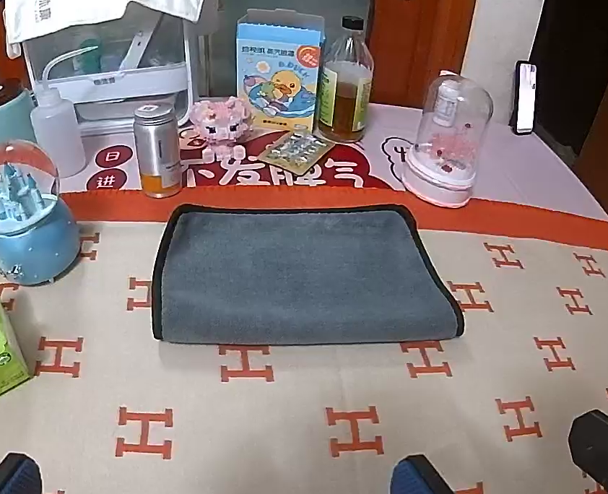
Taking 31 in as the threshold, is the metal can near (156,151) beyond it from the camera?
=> No.
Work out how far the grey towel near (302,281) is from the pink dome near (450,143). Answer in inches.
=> 11.4 in.
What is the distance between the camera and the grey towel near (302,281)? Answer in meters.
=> 0.443 m.
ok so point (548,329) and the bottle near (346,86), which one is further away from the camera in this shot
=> The bottle near (346,86).
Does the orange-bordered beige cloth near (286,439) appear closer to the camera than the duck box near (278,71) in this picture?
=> Yes.
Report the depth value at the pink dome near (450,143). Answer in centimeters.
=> 56.1 cm.
